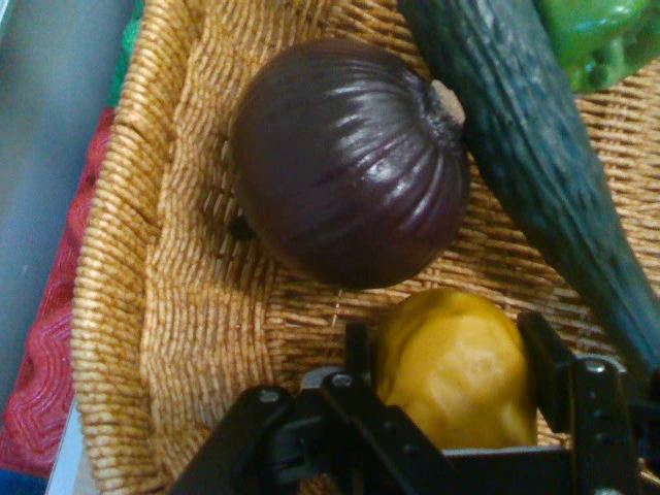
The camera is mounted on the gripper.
- Distance between the point at (452, 345) and the point at (205, 175) please
Answer in inches. Just the number.
= 4.3
- depth of the point at (142, 307) relative to the point at (452, 345), how much more
Answer in inches. Just the number.
= 1.1
- Depth ordering question: the point at (353, 273) in front of the point at (554, 299) relative to the camera? Reply YES or NO.
= YES
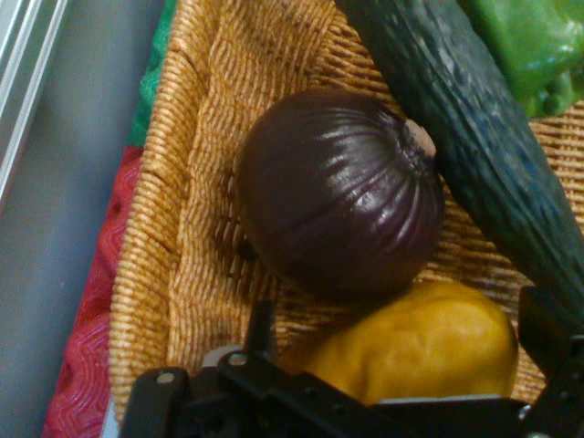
- Distance between the point at (99, 415) and the point at (542, 378) please
Answer in inches. Just the number.
= 14.3
- depth of the point at (542, 378) relative to the point at (434, 24), how much more
Answer in inches. Just the number.
= 1.6
- Depth ordering question: the point at (551, 178) in front of the point at (59, 33) relative to the camera? Reply YES or NO.
= YES
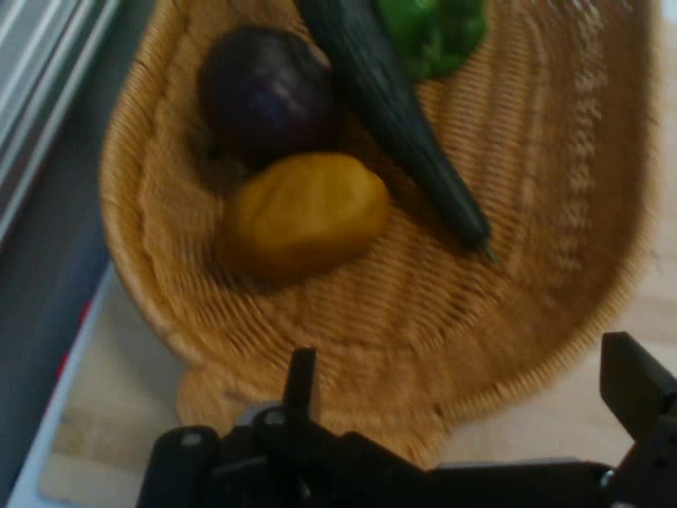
- Distance between the point at (550, 115) and the point at (574, 98) please
Answer in inches. Just the number.
= 0.6
